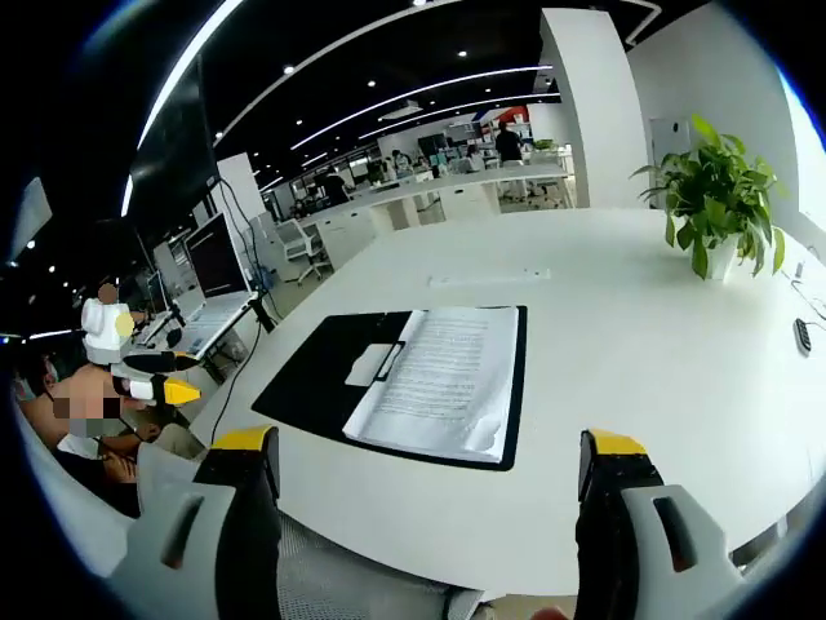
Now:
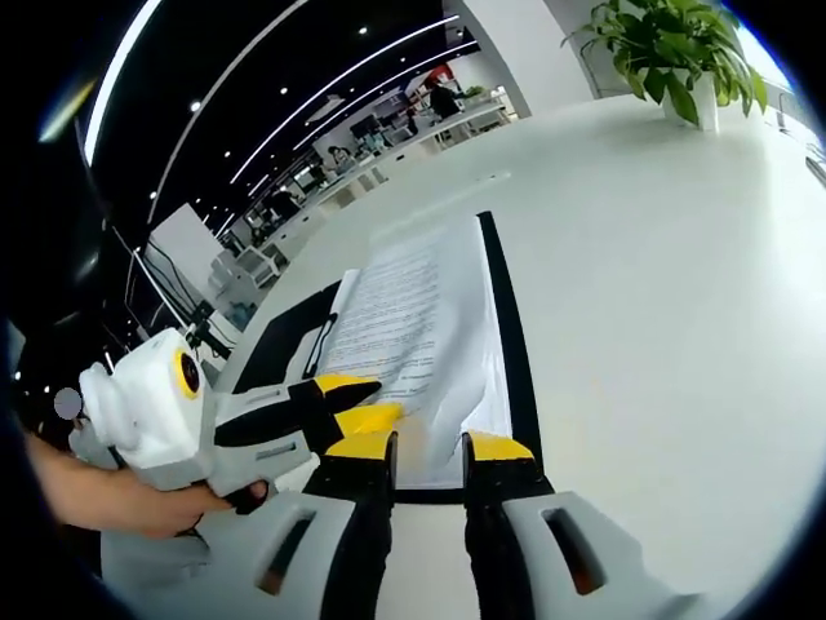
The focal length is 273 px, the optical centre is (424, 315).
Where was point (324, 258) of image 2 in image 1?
[380, 280]
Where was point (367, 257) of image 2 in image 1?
[428, 301]
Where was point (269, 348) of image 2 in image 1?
[330, 340]
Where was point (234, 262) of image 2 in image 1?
[272, 227]
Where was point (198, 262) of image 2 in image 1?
[236, 213]
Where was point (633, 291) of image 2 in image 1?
[585, 393]
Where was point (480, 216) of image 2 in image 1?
[519, 308]
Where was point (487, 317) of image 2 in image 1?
[508, 383]
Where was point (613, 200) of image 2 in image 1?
[605, 331]
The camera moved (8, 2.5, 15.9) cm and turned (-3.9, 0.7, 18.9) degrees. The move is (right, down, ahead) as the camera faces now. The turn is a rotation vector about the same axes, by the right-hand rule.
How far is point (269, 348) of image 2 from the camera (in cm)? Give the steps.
In image 1: (330, 340)
Lens distortion: too large to triangulate
Estimated depth ≈ 42.5 cm
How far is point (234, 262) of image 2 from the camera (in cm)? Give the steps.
In image 1: (272, 227)
Lens distortion: too large to triangulate
Estimated depth ≈ 293.9 cm
